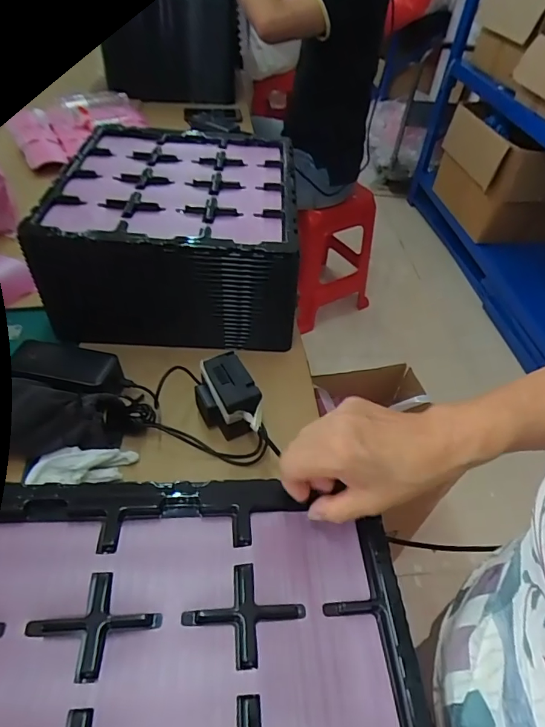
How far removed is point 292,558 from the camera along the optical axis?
1.222ft

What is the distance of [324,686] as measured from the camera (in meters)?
0.310

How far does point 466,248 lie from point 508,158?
17.44 inches

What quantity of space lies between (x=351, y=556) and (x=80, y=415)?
12.61 inches

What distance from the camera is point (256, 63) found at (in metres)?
2.180

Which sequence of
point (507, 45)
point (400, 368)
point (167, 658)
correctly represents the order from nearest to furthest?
1. point (167, 658)
2. point (400, 368)
3. point (507, 45)

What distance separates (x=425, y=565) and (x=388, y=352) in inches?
32.43

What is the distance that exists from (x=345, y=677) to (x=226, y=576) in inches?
4.61

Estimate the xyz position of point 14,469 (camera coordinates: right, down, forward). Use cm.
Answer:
(-28.7, 11.7, 50.7)

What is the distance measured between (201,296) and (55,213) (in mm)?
215

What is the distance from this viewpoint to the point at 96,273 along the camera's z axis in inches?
22.35

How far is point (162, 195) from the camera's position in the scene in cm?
65.0

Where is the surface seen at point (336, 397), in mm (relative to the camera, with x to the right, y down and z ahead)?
(143, 74, 1011)

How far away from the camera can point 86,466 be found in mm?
493

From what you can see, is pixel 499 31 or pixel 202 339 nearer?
pixel 202 339

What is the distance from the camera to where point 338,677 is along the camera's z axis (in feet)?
1.030

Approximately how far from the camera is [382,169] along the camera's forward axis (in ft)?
8.264

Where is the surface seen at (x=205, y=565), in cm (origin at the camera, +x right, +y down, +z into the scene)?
(-5.7, 17.2, 38.9)

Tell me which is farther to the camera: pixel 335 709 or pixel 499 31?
pixel 499 31

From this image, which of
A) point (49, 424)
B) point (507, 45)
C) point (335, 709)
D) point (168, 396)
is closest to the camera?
point (335, 709)

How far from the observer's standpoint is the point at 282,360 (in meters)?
0.662

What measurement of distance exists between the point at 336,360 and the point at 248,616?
136.2 centimetres

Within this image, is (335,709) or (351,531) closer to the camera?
(335,709)
